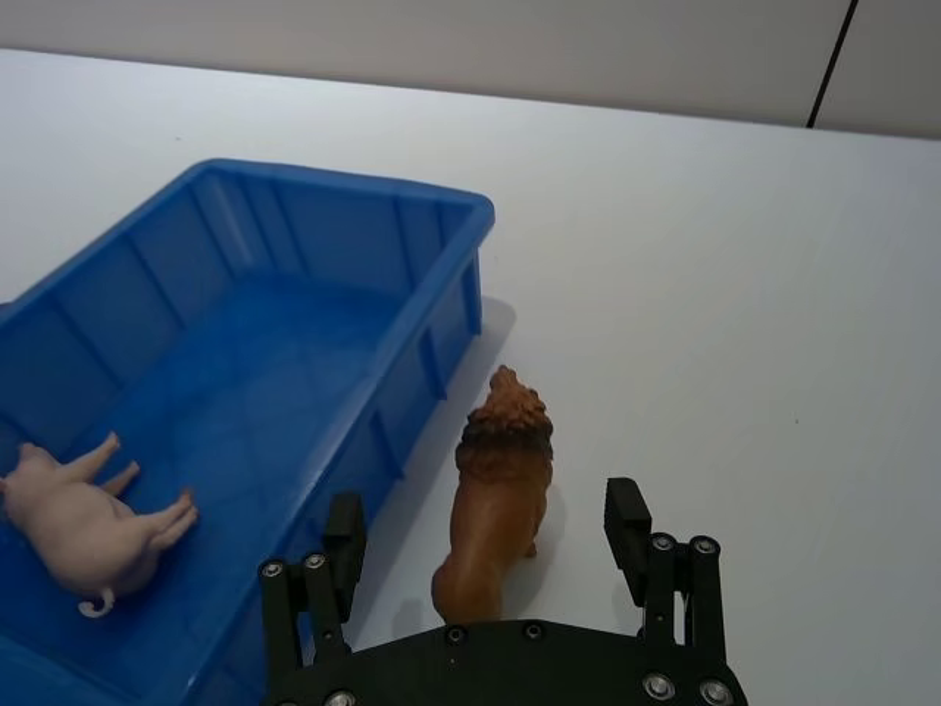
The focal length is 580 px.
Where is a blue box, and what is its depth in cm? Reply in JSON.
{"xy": [269, 327], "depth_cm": 32.6}
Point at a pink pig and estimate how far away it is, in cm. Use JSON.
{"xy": [99, 547], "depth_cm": 20.6}
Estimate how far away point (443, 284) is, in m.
0.238
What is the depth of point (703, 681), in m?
0.101
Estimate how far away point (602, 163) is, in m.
0.424
